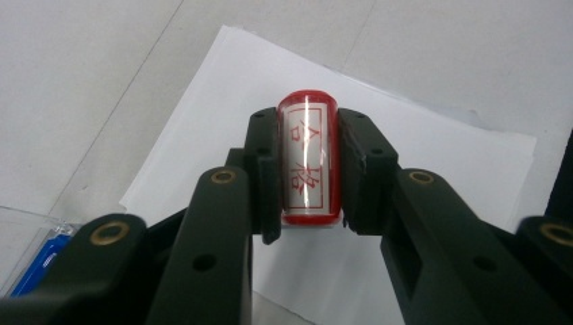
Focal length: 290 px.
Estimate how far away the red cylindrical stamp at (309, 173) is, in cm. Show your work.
Physical size ≈ 4.9 cm
Opposite edges: (306, 89), (312, 225)
Size in the image = √((312 − 306)² + (225 − 89)²) = 136 px
Distance = focal length × physical size / size in the image = 290 × 4.9 / 136 = 10.4 cm
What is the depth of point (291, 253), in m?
0.125
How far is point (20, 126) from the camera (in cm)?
14.2
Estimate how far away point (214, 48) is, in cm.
14.5
